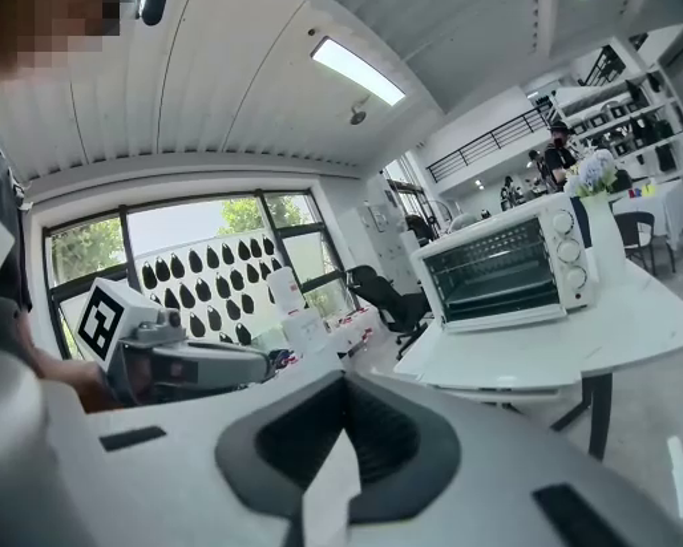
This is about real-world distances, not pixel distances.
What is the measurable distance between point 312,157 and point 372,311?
253.0 cm

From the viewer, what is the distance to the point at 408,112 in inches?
98.00

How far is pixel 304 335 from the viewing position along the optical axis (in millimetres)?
1827

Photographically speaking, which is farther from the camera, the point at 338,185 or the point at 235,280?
the point at 338,185

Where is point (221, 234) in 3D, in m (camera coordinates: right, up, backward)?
(-1.436, 0.469, -2.193)

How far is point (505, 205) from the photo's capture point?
4.173 metres

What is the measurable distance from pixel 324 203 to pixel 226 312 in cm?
213.5

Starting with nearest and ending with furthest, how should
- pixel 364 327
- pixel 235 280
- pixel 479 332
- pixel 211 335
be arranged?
pixel 479 332
pixel 211 335
pixel 235 280
pixel 364 327

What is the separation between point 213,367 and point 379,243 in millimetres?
2789

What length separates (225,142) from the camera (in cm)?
184.4

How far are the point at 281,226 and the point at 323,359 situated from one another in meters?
1.882

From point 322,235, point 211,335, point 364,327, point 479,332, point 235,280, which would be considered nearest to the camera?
point 479,332

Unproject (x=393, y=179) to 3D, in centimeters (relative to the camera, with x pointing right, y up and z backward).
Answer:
(128.4, 232.6, -461.7)

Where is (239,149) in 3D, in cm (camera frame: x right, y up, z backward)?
(-123.2, 149.5, -206.9)

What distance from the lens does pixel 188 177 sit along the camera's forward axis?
1728mm

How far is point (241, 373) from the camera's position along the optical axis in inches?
6.23

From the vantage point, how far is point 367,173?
3764 millimetres

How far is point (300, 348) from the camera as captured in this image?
1809 millimetres

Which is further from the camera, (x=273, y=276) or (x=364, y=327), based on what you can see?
(x=364, y=327)

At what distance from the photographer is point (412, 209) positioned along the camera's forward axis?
4.796 meters

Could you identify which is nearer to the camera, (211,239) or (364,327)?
(211,239)

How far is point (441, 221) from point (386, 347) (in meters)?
4.263

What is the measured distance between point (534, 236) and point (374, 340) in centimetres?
244.4
